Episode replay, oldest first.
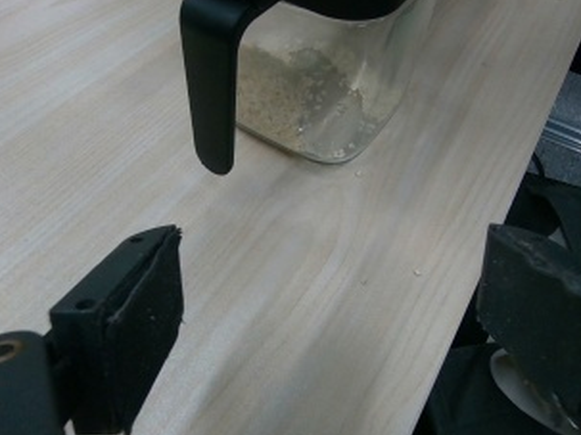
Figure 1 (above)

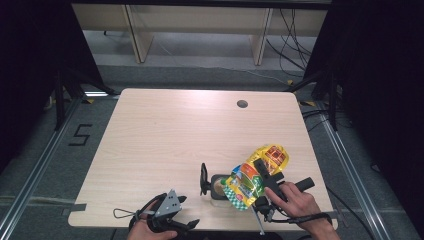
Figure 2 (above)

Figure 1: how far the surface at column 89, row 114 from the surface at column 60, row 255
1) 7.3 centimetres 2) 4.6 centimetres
1) 7.3 centimetres
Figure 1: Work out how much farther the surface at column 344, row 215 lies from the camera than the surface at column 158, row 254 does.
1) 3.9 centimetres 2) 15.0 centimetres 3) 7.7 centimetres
3) 7.7 centimetres
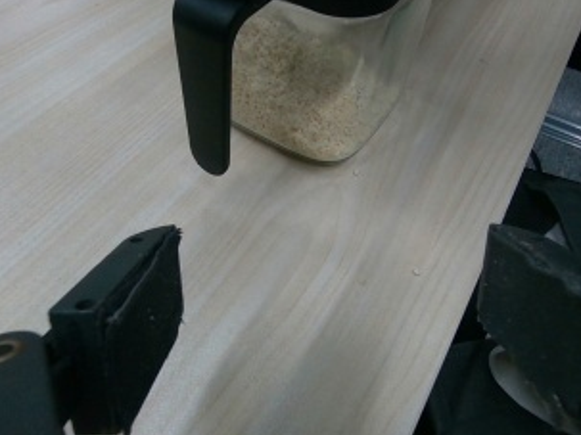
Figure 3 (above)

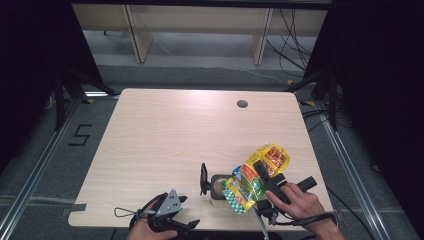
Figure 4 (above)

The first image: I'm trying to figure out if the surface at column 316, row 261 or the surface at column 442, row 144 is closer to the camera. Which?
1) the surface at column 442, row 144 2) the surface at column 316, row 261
2) the surface at column 316, row 261
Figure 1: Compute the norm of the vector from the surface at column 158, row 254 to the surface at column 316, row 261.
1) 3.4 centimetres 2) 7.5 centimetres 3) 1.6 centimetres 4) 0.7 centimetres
2) 7.5 centimetres
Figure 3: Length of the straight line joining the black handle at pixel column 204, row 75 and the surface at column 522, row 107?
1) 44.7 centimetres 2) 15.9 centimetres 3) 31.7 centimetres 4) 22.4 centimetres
2) 15.9 centimetres
